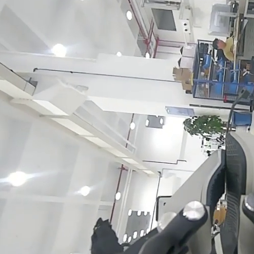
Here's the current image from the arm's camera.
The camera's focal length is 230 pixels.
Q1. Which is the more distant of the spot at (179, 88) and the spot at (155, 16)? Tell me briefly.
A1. The spot at (155, 16) is the farther one.

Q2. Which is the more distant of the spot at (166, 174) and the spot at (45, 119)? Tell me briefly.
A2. The spot at (166, 174) is the farther one.

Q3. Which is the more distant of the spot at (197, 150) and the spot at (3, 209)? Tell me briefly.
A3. The spot at (197, 150) is the farther one.

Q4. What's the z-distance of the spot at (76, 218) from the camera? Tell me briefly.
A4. Around 593cm.

